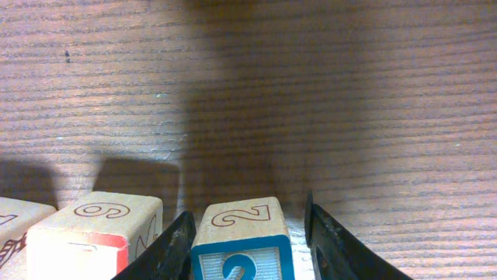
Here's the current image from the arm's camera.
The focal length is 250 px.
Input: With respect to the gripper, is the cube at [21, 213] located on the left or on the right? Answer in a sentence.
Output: Measured against the claw, the cube at [21, 213] lies left.
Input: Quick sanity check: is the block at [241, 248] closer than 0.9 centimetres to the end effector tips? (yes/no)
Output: no
